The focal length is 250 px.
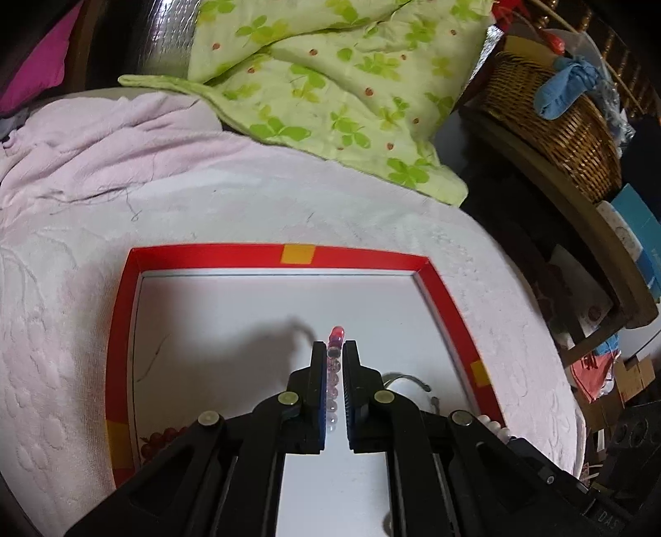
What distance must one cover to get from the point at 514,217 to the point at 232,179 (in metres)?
0.946

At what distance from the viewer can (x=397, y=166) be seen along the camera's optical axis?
45.2 centimetres

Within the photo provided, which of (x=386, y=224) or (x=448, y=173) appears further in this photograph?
(x=448, y=173)

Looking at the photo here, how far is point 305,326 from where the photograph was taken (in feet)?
0.583

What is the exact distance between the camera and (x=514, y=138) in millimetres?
448

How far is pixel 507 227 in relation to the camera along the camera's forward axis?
0.745 metres

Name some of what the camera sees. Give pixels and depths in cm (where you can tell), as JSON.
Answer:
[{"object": "red bead bracelet", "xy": [163, 438]}, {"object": "red-rimmed tray", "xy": [446, 297], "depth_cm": 22.8}, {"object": "pink beaded bracelet", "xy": [333, 374]}, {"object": "metal bangle", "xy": [407, 378]}]

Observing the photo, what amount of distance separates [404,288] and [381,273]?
0.029 m

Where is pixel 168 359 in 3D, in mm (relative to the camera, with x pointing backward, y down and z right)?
(-127, 46, -99)

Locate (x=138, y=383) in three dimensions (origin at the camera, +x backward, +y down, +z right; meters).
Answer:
(-0.110, 0.059, -0.114)

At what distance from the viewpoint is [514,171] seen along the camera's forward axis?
0.753 m

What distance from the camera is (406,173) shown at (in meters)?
0.449

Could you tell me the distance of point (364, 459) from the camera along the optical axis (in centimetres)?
13.3

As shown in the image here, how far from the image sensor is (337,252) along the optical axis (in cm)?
20.6

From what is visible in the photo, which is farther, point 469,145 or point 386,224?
point 469,145

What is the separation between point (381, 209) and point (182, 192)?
0.263 metres

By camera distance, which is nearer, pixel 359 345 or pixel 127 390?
pixel 127 390

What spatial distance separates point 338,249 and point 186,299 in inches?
4.81
